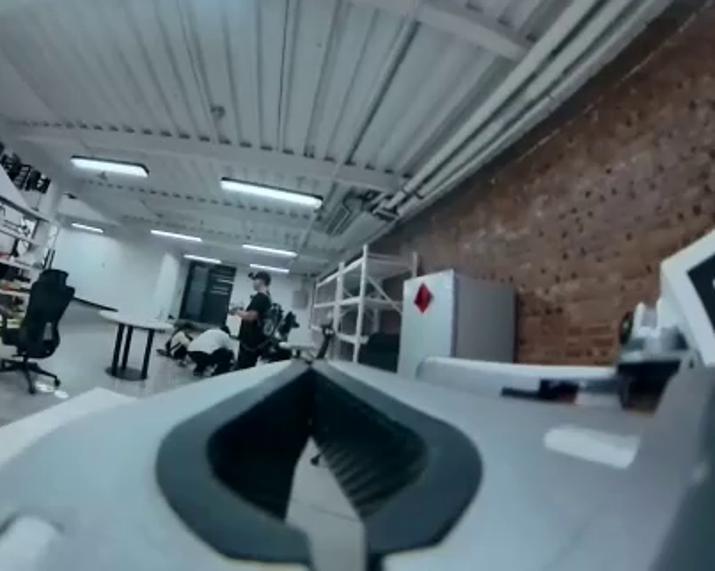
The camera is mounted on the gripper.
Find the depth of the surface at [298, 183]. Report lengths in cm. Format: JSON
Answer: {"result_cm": 298}
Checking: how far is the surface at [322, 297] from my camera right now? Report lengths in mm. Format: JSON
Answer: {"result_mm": 4634}
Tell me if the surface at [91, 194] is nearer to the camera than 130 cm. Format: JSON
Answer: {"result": false}
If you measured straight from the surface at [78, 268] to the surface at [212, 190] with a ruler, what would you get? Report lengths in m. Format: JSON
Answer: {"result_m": 3.01}
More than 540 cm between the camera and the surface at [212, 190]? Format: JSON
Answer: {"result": false}
